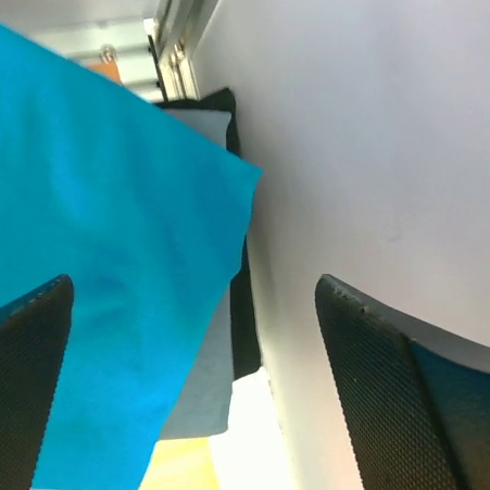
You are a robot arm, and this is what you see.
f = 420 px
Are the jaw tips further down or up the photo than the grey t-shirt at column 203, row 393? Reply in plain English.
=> In the photo, the jaw tips appear further up.
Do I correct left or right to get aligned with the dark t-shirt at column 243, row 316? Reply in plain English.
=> Relative to my fingers, the dark t-shirt at column 243, row 316 is on my right.
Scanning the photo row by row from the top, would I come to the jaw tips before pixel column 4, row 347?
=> Yes.
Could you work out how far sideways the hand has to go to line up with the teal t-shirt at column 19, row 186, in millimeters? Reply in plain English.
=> With respect to the gripper tips, the lateral displacement of the teal t-shirt at column 19, row 186 is 80 mm to the left.
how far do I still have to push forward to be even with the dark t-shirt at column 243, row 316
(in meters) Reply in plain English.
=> Looking down the gripper's axis, the fingertips are behind the dark t-shirt at column 243, row 316 by 0.079 m.
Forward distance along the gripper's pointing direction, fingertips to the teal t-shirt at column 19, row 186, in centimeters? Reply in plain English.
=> Measured along the approach axis, the fingertips are short of the teal t-shirt at column 19, row 186 by 5.5 cm.
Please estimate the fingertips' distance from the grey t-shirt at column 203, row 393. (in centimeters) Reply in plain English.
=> The gap between the jaw tips and the grey t-shirt at column 203, row 393 is about 11.4 cm.
